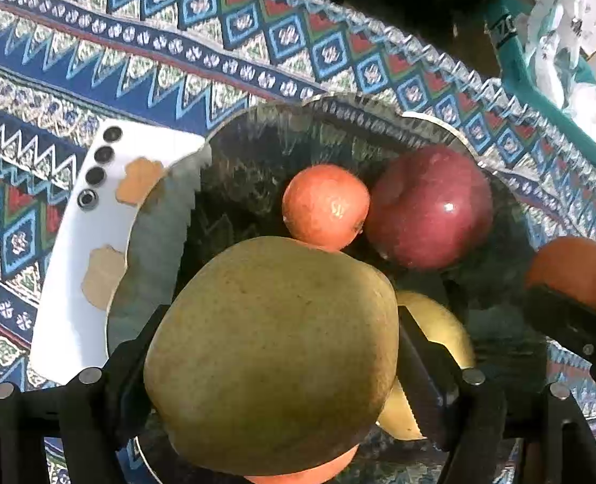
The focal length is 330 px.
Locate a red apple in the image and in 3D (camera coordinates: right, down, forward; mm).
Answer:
(430, 206), at (62, -16, 146)

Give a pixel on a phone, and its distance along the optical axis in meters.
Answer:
[89, 257], 0.150 meters

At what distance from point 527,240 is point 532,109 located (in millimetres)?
179

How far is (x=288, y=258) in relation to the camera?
8.8 centimetres

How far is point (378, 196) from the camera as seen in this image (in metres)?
0.170

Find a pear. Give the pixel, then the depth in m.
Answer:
(272,354), 0.071 m

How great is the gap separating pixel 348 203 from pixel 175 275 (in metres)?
0.096

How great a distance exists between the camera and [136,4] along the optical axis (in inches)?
7.06

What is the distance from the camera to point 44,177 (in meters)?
0.157

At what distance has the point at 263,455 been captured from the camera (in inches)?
2.65

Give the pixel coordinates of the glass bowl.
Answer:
(336, 112)

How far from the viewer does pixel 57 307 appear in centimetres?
13.9

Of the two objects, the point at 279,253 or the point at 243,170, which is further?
the point at 243,170

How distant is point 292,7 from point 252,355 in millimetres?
247

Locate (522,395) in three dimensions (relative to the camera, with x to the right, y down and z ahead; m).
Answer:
(0.061, 0.043, 0.067)

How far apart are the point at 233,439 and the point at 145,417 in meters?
0.028

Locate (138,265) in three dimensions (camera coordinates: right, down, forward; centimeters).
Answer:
(-8.3, 1.3, 15.7)

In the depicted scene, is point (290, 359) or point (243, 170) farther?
point (243, 170)

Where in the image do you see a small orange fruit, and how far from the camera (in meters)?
[325,206], 0.160 meters

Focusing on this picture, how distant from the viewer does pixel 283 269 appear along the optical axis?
8.4 centimetres

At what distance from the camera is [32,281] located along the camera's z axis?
0.143 metres

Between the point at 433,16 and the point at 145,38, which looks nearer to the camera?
the point at 145,38
